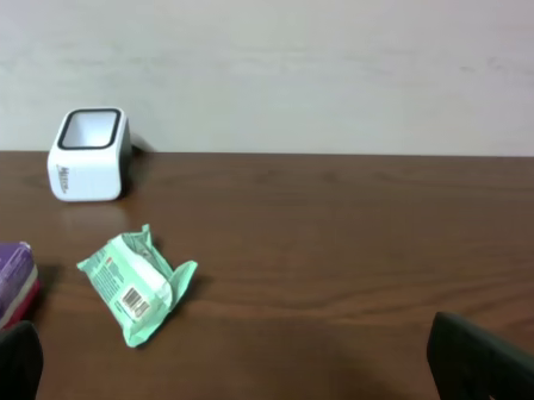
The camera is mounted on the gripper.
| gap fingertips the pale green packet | 222 mm. |
